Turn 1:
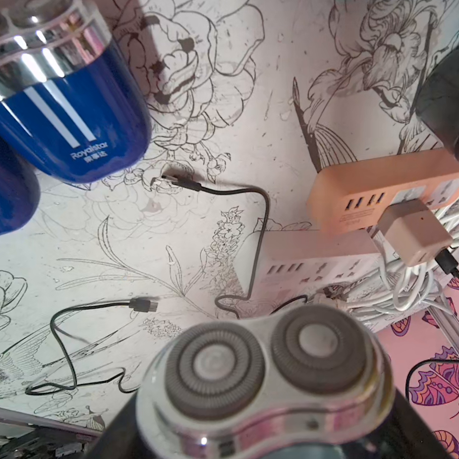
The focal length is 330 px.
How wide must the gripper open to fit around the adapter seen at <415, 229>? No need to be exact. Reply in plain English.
About 45 millimetres across.
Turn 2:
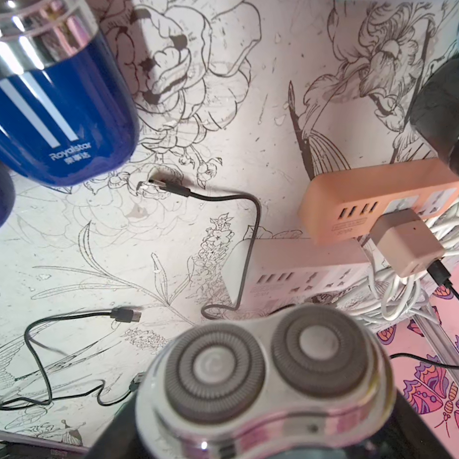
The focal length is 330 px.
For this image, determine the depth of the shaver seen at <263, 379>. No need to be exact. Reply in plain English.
The camera is 66 millimetres from the shaver seen at <263, 379>.
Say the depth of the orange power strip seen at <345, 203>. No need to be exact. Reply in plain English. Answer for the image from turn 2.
Close to 249 millimetres.
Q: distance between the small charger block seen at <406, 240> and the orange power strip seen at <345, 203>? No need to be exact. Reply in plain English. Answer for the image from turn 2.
About 65 millimetres, straight-line.
